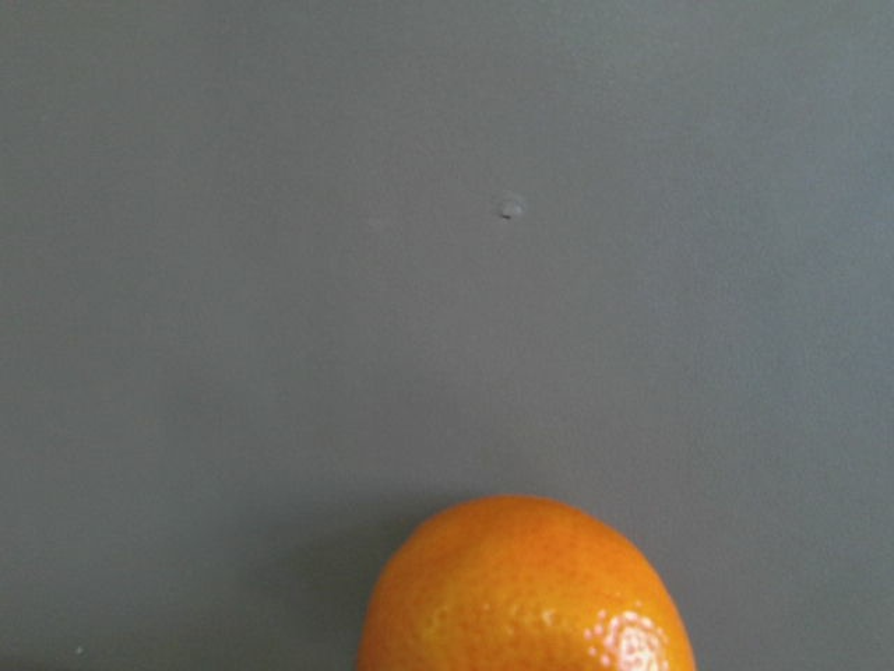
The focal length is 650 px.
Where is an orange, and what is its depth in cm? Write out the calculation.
Location: (507, 583)
Edges: (377, 582), (661, 582)
Apparent span = 661 - 377 = 284 px
Physical span: about 6.1 cm
Depth = focal length * physical span / apparent span = 650 * 6.1 / 284 = 14.0 cm
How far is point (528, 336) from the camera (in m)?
0.166
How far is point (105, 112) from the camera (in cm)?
17.0
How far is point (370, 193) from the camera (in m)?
0.167
